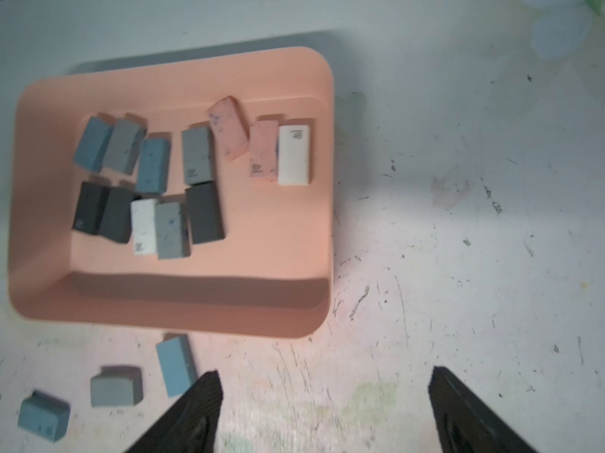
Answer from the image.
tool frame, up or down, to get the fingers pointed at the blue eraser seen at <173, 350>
Down
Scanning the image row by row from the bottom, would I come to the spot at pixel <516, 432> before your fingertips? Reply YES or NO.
YES
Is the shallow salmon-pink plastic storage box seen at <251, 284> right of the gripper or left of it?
Left
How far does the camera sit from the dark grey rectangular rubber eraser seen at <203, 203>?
215 mm
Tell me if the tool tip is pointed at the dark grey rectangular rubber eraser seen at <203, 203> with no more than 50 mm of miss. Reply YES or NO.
NO
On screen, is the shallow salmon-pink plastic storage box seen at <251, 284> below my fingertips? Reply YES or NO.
NO
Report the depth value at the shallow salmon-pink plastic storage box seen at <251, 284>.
218 mm
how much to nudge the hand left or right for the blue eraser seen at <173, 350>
Left by 126 mm
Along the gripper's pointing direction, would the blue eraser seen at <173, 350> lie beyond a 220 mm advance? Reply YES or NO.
NO
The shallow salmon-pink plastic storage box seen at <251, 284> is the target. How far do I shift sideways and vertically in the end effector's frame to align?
Left by 58 mm, then down by 46 mm
